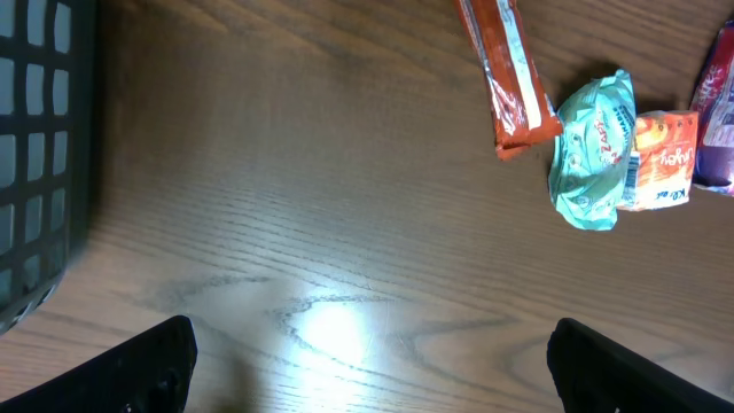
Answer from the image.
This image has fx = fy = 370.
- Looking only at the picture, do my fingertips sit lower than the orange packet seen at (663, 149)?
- Yes.
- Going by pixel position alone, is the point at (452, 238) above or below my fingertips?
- Above.
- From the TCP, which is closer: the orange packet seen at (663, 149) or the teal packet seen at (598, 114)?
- The teal packet.
